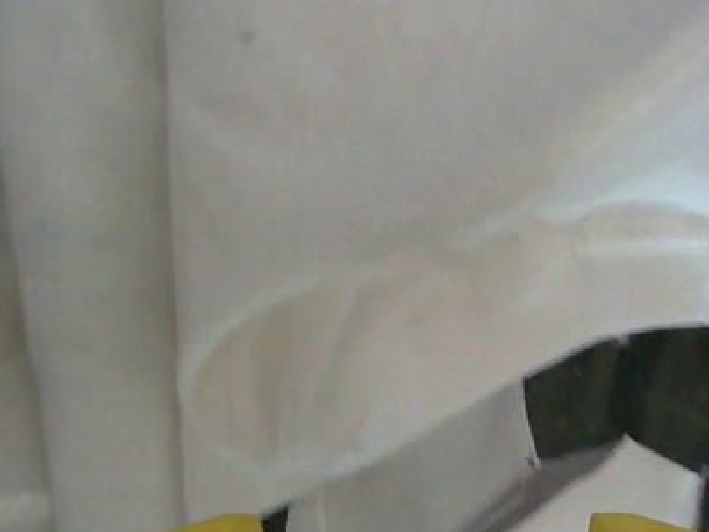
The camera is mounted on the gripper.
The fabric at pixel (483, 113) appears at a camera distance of 16 centimeters.
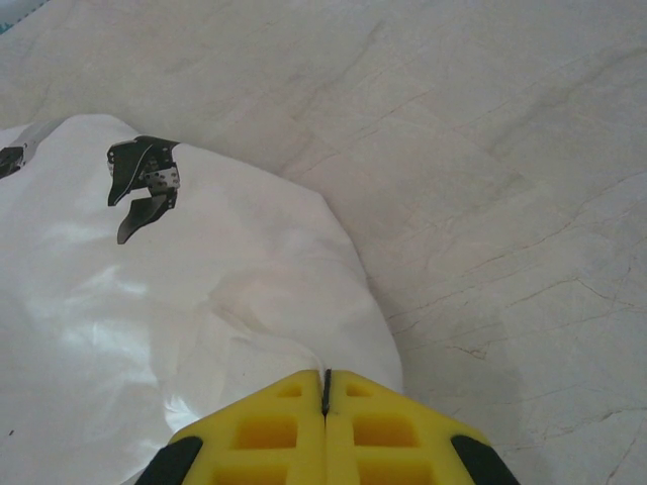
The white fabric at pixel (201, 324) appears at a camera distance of 24 centimeters.
